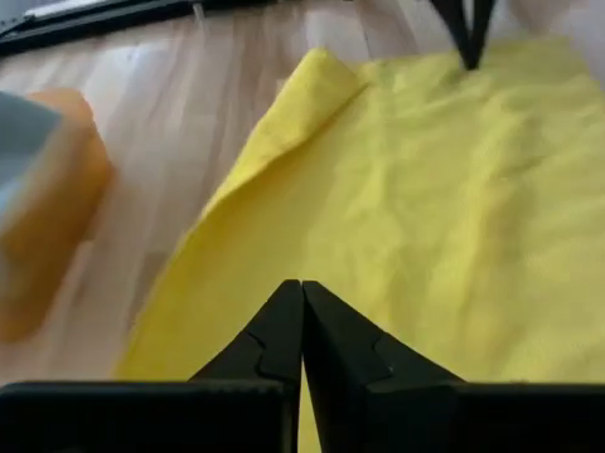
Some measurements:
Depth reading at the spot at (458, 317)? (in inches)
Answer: 8.1
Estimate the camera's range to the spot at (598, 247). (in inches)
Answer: 8.7
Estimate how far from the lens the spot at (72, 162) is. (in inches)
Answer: 10.9
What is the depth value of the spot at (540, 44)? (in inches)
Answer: 13.7
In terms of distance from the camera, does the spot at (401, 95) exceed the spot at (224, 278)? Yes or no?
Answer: yes
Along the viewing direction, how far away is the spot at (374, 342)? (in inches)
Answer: 2.8
